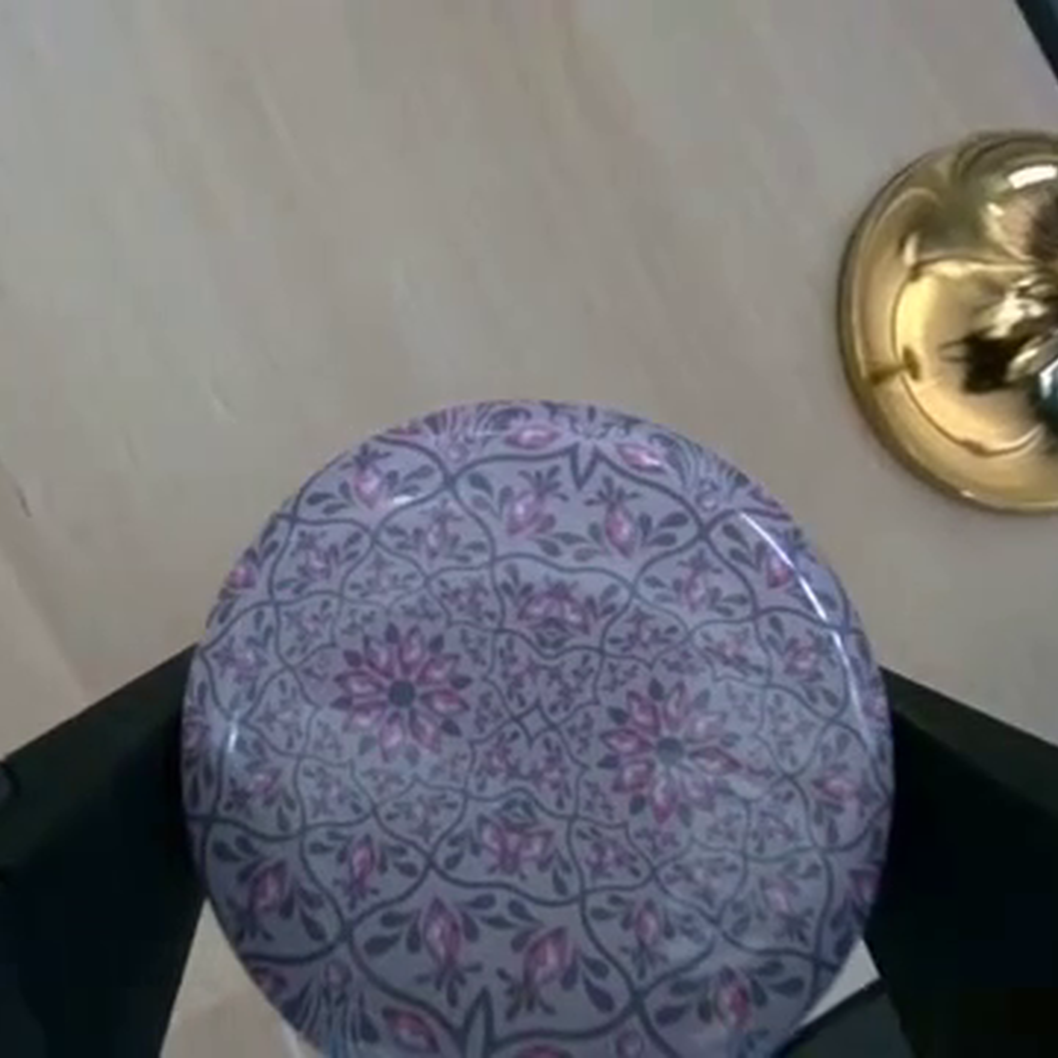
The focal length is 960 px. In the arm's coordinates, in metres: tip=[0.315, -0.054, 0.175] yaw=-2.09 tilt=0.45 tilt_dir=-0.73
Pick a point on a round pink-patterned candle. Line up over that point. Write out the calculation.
Round pink-patterned candle: pixel (536, 706)
Going straight down, the gripper lands at: (529, 683)
Gap right in the picture ≈ -0.006 m
Gap up in the picture ≈ 0.001 m
Picture right, in the arm's axes = (cos(yaw), sin(yaw)) = (cos(-2.09), sin(-2.09)) = (-0.496, -0.868)
Picture up, in the arm's axes = (-sin(yaw), cos(yaw)) = (0.868, -0.496)
Move = gap right × picture right + gap up × picture up = -0.006 × (-0.496, -0.868) + 0.001 × (0.868, -0.496) = (0.004, 0.005) m
New position = tip + move = (0.315, -0.054) + (0.004, 0.005) = (0.319, -0.049) m
Length of the move = √(0.004² + 0.005²) = 0.006 m
Lined up to begin with (within 0.02 m)? 0.006 < 0.02, so yes
